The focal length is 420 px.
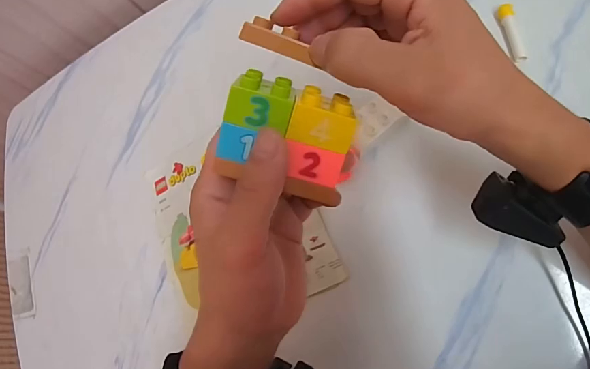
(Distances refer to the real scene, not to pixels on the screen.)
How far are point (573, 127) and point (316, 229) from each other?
25.2 cm

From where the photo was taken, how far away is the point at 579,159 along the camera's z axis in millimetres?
179

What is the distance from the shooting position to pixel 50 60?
2.063ft

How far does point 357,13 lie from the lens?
0.742ft

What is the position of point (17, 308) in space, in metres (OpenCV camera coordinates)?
(-0.421, 0.198, 0.519)

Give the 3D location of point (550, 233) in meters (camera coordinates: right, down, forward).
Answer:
(0.168, 0.036, 0.240)

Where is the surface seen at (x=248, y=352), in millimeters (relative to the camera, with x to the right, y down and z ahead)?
(-27, 99, 232)

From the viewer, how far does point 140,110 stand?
19.69 inches

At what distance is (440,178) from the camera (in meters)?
0.353

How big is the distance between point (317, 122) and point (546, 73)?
272 mm

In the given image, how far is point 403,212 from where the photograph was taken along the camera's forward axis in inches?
14.25

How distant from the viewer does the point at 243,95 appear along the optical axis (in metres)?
0.196

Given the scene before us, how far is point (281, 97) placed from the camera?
20.0 cm

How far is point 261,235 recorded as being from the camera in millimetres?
200
